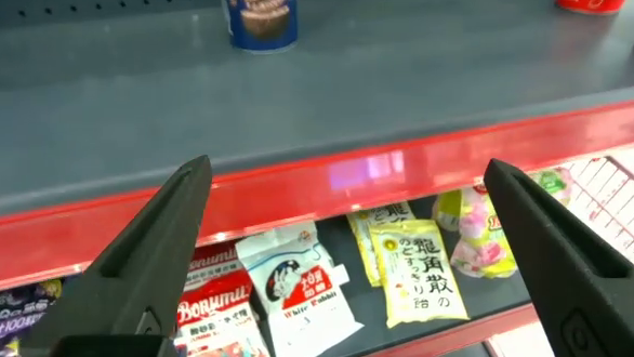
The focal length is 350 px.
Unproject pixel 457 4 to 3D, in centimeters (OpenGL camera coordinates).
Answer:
(16.5, 20.4, -41.4)

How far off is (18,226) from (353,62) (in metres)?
0.258

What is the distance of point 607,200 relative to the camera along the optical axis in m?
0.541

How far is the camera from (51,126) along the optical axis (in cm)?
25.2

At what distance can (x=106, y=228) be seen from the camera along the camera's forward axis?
0.202 meters

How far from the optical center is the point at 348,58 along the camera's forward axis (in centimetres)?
31.4

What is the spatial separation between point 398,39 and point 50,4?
0.371 m

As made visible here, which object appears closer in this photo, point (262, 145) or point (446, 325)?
point (262, 145)

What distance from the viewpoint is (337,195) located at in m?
0.228

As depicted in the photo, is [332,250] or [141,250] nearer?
[141,250]

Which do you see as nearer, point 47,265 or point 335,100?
point 47,265

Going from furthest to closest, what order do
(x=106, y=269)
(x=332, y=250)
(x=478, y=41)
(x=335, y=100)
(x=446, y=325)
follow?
1. (x=332, y=250)
2. (x=446, y=325)
3. (x=478, y=41)
4. (x=335, y=100)
5. (x=106, y=269)

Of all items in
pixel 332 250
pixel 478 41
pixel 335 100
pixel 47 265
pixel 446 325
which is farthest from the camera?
pixel 332 250

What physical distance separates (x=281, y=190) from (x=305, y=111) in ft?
0.217

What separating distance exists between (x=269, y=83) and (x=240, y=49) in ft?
0.249

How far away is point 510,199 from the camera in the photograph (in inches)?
4.39

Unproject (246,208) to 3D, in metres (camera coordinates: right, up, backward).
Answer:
(-0.043, -0.018, -0.217)

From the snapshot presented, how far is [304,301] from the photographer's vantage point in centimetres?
54.8

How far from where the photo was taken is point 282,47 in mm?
331

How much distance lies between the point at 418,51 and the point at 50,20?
1.299ft

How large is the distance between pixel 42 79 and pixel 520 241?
0.374 meters

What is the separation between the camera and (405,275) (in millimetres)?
587

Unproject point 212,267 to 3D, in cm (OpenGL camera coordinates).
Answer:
(-17.8, -15.3, -60.4)
